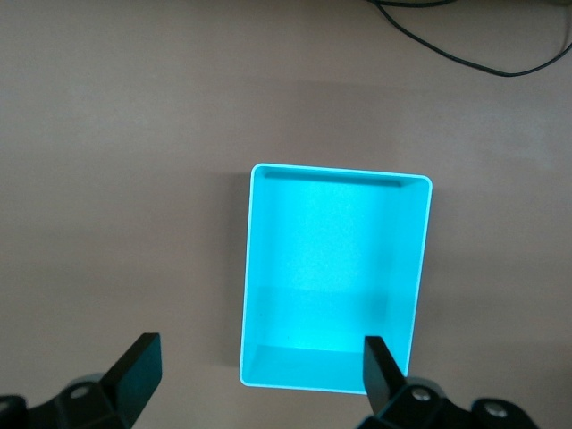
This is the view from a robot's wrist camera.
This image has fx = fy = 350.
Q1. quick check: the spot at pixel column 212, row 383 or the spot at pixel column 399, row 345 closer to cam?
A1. The nearer to the camera, of the spot at pixel column 212, row 383 and the spot at pixel column 399, row 345, is the spot at pixel column 399, row 345.

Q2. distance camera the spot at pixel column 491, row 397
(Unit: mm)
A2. In this image, the depth of the spot at pixel column 491, row 397 is roughly 600 millimeters.

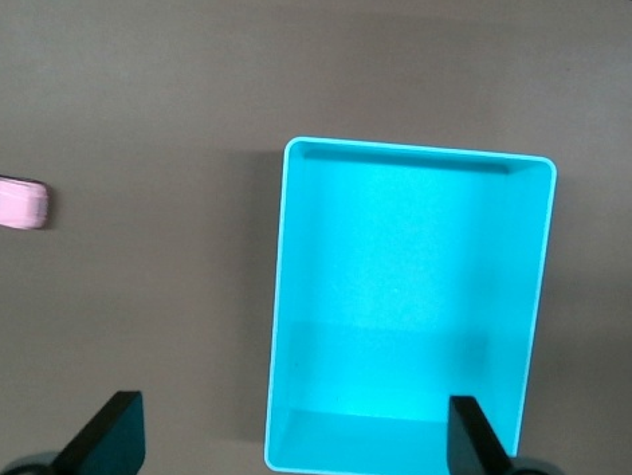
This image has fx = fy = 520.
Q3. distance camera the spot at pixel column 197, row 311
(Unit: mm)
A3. In this image, the depth of the spot at pixel column 197, row 311 is roughly 592 millimeters.

